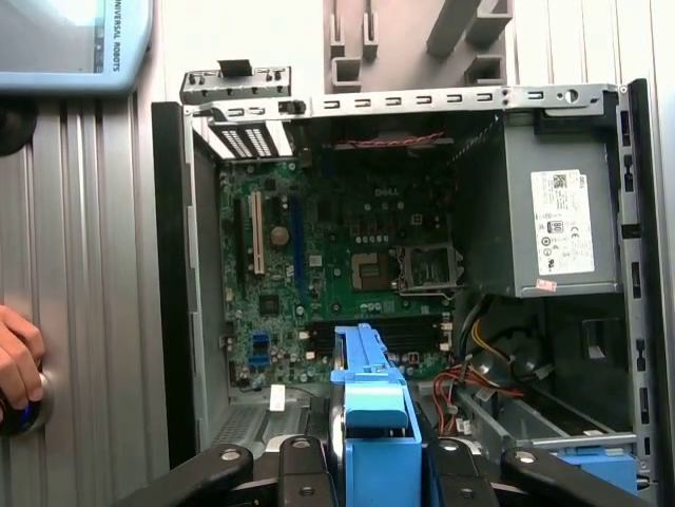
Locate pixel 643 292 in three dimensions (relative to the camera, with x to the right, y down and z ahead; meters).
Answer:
(0.224, 0.024, 0.301)

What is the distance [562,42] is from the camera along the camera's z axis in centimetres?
47.6

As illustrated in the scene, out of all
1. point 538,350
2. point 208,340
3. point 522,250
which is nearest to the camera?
point 522,250

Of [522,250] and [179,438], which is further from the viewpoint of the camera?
[522,250]

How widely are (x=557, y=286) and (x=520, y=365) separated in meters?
0.177

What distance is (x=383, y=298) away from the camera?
44.9 cm

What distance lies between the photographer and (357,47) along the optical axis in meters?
0.463

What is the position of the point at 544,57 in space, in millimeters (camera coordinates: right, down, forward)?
(239, -232, 476)

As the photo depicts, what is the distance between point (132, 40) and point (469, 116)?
362mm

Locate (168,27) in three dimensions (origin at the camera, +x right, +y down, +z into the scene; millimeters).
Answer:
(-194, -264, 473)

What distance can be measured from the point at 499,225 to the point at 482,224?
0.122 ft

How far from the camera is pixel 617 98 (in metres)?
0.304

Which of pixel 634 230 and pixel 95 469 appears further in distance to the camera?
pixel 95 469

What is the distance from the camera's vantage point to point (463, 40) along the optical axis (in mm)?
468

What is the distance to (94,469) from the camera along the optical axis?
455 mm

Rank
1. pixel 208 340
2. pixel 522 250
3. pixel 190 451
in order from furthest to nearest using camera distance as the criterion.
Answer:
1. pixel 208 340
2. pixel 522 250
3. pixel 190 451

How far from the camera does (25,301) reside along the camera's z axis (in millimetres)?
461

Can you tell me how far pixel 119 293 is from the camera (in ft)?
1.517

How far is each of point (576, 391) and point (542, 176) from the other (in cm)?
23.1

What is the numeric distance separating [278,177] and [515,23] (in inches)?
12.86

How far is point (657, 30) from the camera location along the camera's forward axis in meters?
0.478

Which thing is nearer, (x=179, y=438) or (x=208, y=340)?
(x=179, y=438)

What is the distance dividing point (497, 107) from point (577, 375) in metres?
0.275
